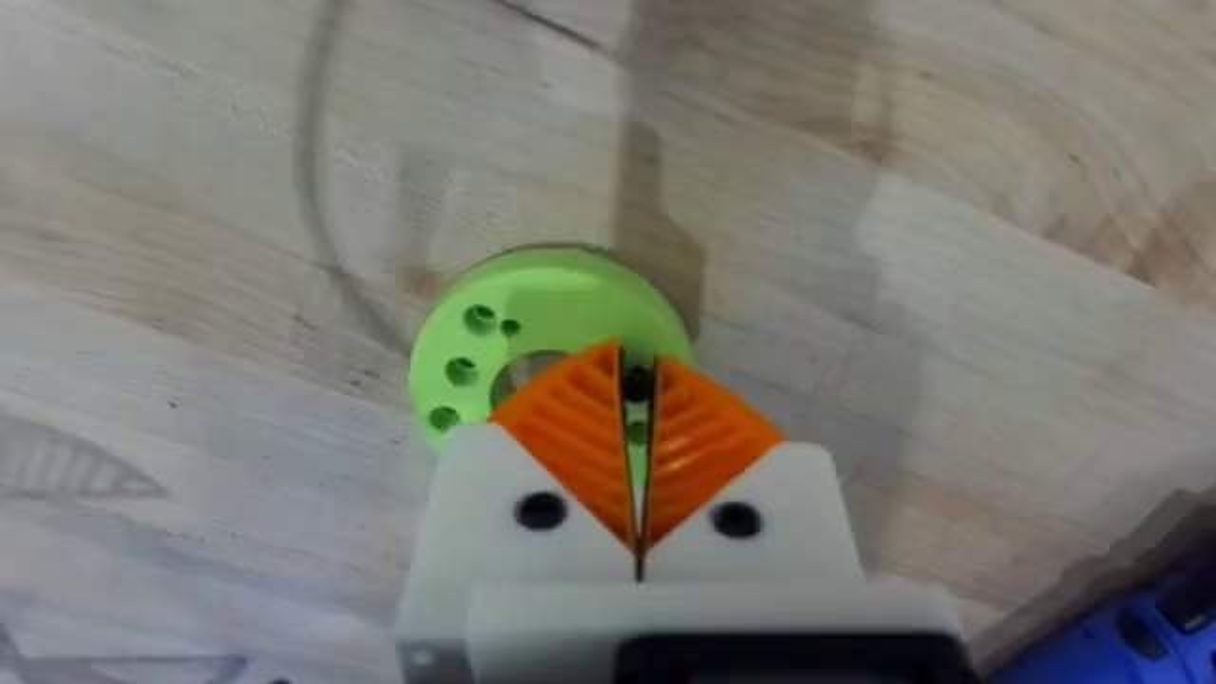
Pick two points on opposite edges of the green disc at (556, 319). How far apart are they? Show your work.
Actual span ≈ 7.6 cm
Edge pixels: (410, 365), (655, 289)
Span in pixels = √((655 - 410)² + (365 - 289)²) = 257 px
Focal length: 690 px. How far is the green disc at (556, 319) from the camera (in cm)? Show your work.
Depth = focal length × actual span / span in pixels = 690 × 7.6 / 257 = 20.4 cm
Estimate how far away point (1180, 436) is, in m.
0.238
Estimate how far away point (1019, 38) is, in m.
0.179
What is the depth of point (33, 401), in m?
0.242
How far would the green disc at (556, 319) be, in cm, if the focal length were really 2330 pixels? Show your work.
Depth = focal length × actual span / span in pixels = 2330 × 7.6 / 257 = 68.9 cm
